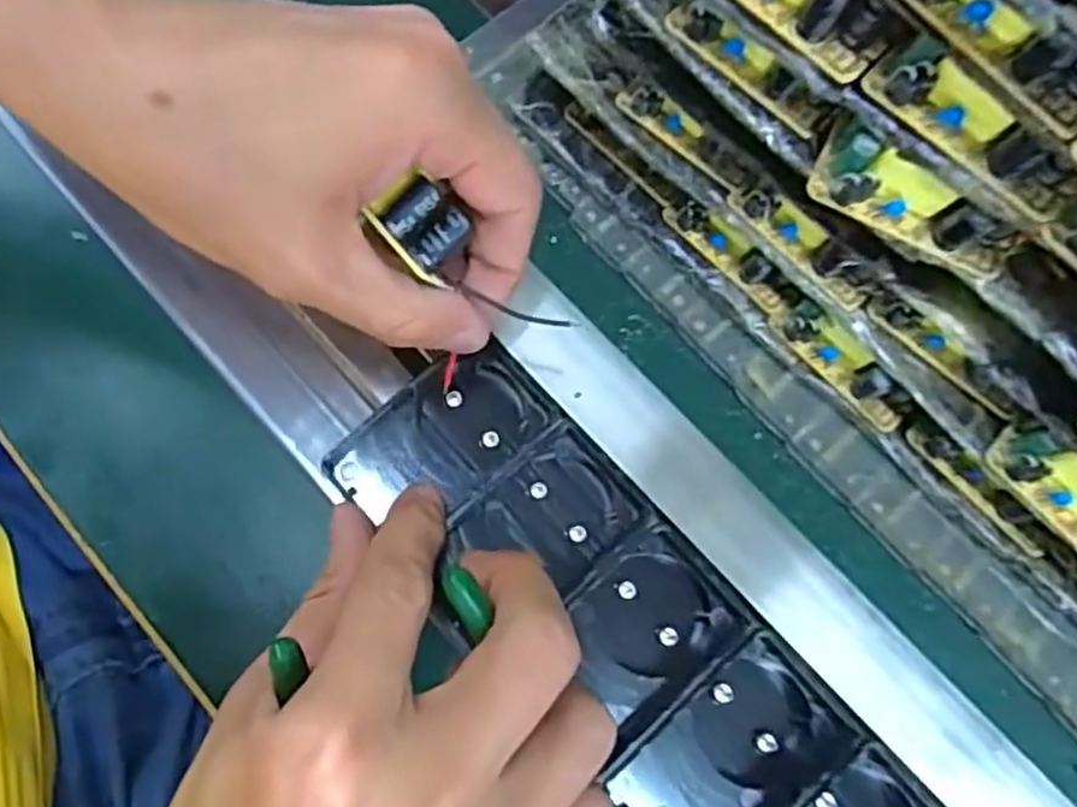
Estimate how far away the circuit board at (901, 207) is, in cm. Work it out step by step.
Endpoints: (821, 149), (999, 268)
Real size ~ 6.6 cm
Size in the image = sqrt((999 - 821)**2 + (268 - 149)**2) = 214 px
Focal length ~ 810 px
Depth = focal length * real size / size in the image = 810 * 6.6 / 214 = 25.0 cm
